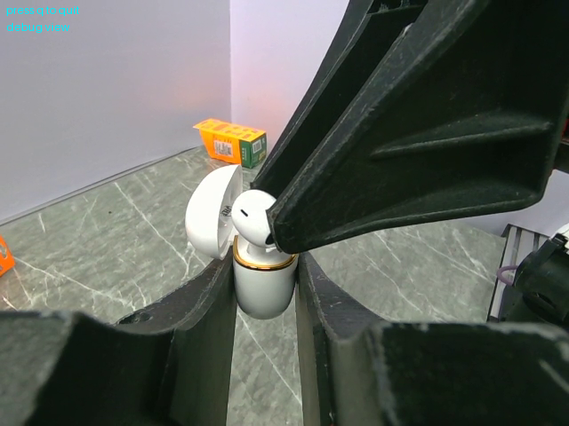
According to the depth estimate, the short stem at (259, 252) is 0.114m from the camera.
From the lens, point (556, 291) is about 0.360m away.
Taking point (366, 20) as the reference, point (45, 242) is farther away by 0.446m.
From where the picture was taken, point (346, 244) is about 0.595m away.
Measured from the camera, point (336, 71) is 0.107m away.
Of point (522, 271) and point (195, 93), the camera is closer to point (522, 271).
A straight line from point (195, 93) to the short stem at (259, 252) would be 0.815m long.
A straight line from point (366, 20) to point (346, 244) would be 0.509m long.
